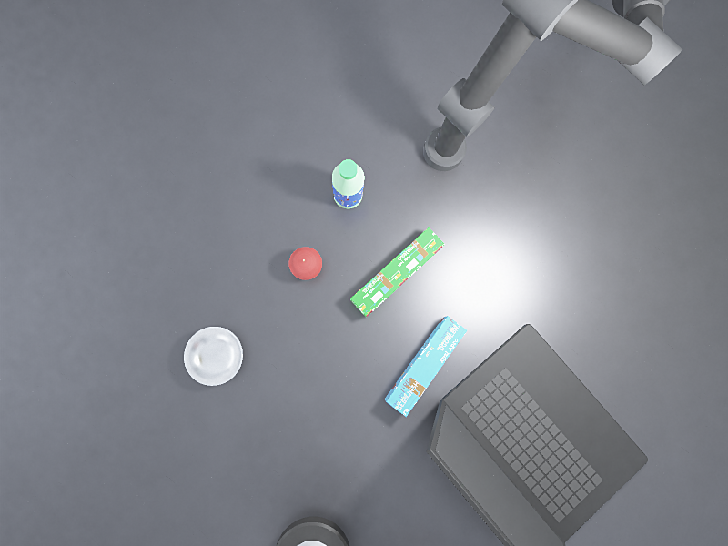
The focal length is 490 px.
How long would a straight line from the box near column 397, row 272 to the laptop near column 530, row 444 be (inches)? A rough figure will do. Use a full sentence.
The actual distance between the box near column 397, row 272 and the laptop near column 530, row 444 is close to 16 inches.

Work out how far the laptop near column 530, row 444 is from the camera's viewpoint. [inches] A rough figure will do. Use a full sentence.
From the lens, the laptop near column 530, row 444 is about 35 inches away.

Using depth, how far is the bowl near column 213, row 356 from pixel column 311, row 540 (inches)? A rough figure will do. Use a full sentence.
A straight line from the bowl near column 213, row 356 to pixel column 311, row 540 would be 14 inches long.

